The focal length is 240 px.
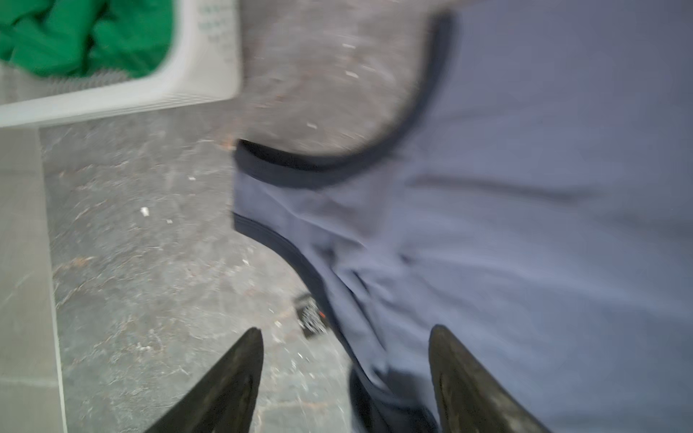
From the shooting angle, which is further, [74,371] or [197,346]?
[74,371]

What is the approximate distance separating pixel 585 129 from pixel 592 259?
98mm

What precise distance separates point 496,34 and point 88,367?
22.03 inches

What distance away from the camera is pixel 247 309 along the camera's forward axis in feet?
0.845

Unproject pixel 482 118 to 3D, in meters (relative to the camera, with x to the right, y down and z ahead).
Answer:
(0.117, -0.073, 0.207)

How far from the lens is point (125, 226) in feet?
0.930

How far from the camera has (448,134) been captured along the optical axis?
0.696 ft

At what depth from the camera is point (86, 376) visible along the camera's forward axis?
0.303 m

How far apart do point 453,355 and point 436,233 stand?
0.151 m

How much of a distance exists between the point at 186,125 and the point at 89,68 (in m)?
0.131

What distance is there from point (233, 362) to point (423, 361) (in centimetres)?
20.2

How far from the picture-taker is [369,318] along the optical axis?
9.05 inches

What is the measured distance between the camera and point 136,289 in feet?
0.931

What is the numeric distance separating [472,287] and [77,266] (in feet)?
1.480

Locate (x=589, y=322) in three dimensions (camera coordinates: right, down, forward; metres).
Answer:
(0.199, 0.086, 0.196)

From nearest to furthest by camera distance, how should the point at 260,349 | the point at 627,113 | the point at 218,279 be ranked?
the point at 260,349 < the point at 627,113 < the point at 218,279

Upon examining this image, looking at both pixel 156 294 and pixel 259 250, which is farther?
pixel 156 294

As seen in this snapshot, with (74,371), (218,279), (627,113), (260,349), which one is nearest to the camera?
(260,349)

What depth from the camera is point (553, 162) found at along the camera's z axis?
0.649 feet

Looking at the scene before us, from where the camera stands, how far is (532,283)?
20.3 centimetres

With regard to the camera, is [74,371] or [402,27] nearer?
[402,27]

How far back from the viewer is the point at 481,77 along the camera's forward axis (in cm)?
20.6

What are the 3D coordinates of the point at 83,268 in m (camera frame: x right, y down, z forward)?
(-0.322, 0.068, 0.298)
